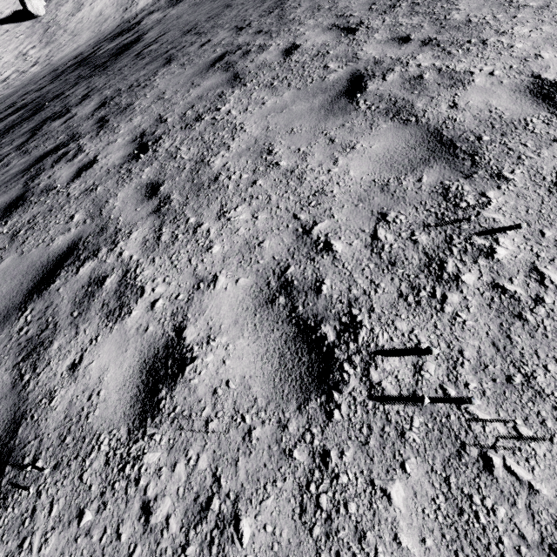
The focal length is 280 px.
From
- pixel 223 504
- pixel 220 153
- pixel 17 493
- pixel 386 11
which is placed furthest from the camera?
pixel 386 11

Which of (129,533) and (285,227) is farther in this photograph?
(285,227)

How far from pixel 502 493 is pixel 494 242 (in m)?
1.42

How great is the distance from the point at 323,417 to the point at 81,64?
21.8 m

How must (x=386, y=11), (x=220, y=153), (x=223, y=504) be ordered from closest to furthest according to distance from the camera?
1. (x=223, y=504)
2. (x=220, y=153)
3. (x=386, y=11)

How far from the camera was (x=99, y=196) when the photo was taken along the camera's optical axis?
362 centimetres

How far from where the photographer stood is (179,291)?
7.46ft

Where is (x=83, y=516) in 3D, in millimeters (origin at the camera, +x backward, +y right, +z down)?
(-1502, -1049, 1284)

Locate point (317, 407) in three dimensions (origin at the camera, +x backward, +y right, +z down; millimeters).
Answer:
(-1545, 215, 717)

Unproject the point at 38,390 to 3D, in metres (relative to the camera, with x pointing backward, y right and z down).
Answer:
(-2.03, -1.75, 0.81)

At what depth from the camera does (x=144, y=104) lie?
562 centimetres

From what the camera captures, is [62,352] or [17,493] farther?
[62,352]

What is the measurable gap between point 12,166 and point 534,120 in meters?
8.42

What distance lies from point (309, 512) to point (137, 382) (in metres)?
1.31

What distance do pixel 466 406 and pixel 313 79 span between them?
4.38 metres

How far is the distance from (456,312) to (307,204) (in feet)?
4.72

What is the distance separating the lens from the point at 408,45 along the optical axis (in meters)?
3.84

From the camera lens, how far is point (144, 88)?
21.3 ft

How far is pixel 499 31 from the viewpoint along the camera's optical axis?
3.45 m

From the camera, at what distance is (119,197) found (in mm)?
3424

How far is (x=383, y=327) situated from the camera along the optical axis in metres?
1.71

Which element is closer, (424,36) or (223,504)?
(223,504)

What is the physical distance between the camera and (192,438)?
63.4 inches
